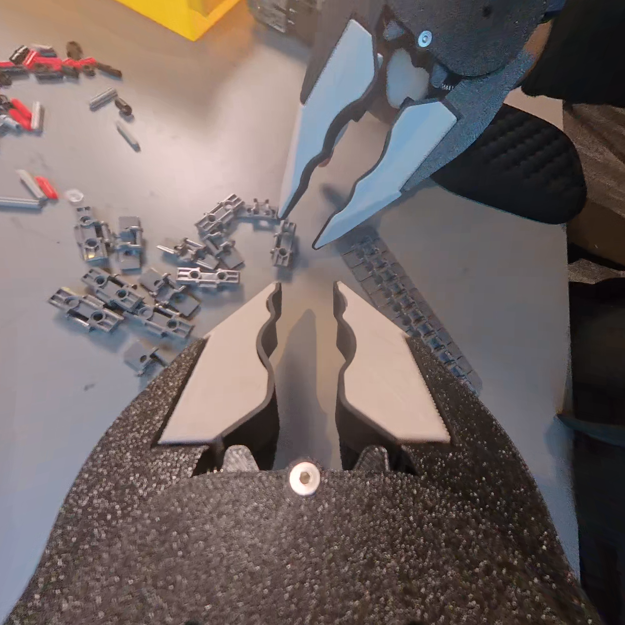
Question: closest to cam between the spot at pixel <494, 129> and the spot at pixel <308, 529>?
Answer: the spot at pixel <308, 529>

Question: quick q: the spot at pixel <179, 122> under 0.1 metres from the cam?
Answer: no

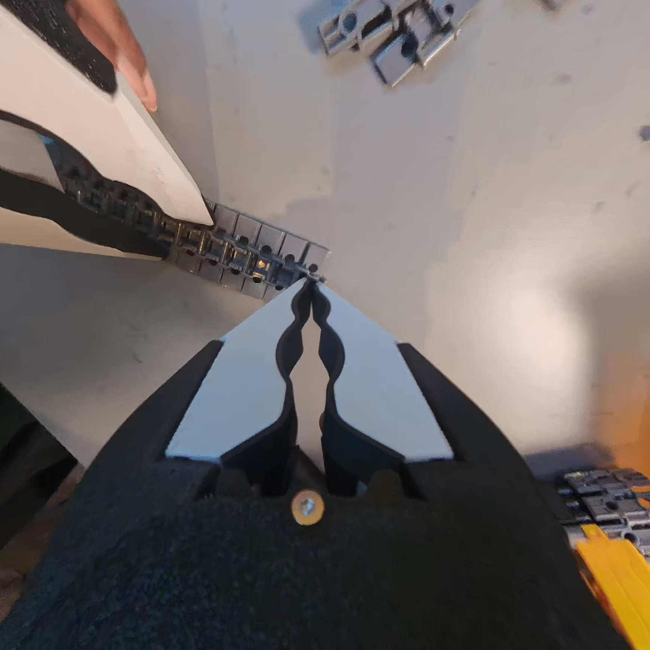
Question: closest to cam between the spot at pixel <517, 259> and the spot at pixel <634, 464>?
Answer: the spot at pixel <517, 259>

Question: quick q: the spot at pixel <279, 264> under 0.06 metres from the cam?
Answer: no

